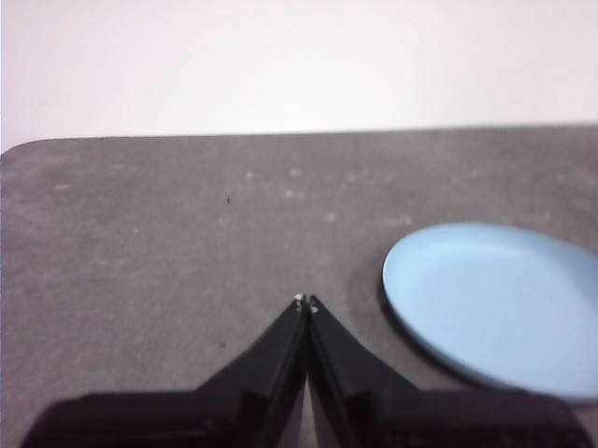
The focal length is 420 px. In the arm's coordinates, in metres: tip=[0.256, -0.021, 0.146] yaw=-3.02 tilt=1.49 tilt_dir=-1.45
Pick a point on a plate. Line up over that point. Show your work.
Plate: at (495, 309)
Spot straight below the gripper: below the image
Error right in the image ~ 0.156 m
Error up in the image ~ 0.172 m
Image right, in the arm's axes = (cos(yaw), sin(yaw)) = (cos(-3.02), sin(-3.02)) = (-0.993, -0.121)
Image up, in the arm's axes = (-sin(yaw), cos(yaw)) = (0.121, -0.993)
Move = error right * image right + error up * image up = 0.156 * (-0.993, -0.121) + 0.172 * (0.121, -0.993) = (-0.134, -0.190) m
Target = tip + move = (0.256, -0.021) + (-0.134, -0.190) = (0.122, -0.211) m
Distance to move = sqrt((-0.134)**2 + (-0.190)**2) = 0.232 m
Lined up to begin with (within 0.02 m)? 0.232 >= 0.02, so no
